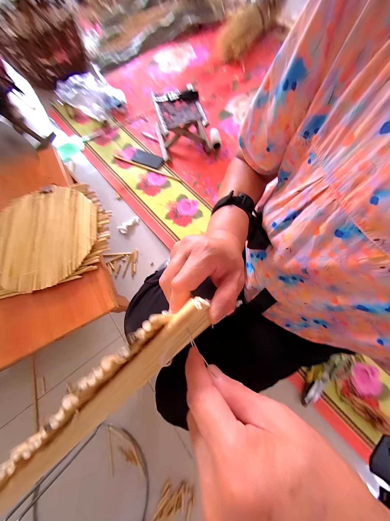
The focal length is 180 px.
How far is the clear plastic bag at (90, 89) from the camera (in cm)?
94.4
